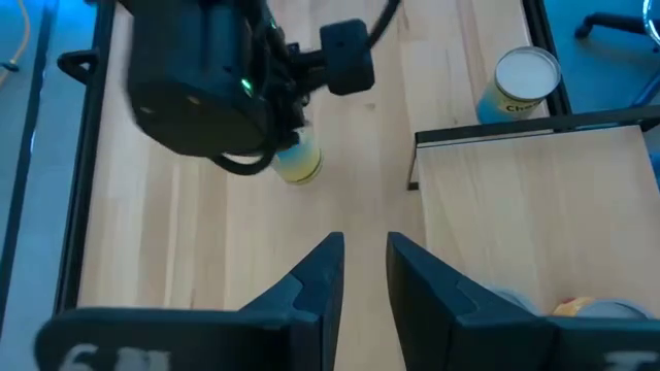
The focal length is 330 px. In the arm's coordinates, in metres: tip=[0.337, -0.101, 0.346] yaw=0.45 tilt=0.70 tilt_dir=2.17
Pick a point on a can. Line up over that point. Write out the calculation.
Can: pixel (526, 78)
Spot straight below the gripper: (375, 292)
Error right in the picture ≈ 0.183 m
Error up in the picture ≈ 0.227 m
Picture right, in the arm's axes = (cos(yaw), sin(yaw)) = (cos(0.45), sin(0.45)) = (0.900, 0.435)
Picture up, in the arm's axes = (-sin(yaw), cos(yaw)) = (-0.435, 0.900)
Move = error right × picture right + error up × picture up = 0.183 × (0.900, 0.435) + 0.227 × (-0.435, 0.900) = (0.066, 0.284) m
Target = tip + move = (0.337, -0.101) + (0.066, 0.284) = (0.403, 0.183) m
Length of the move = √(0.066² + 0.284²) = 0.292 m
Lined up before the move (within 0.02 m)? 0.292 ≥ 0.02, so no
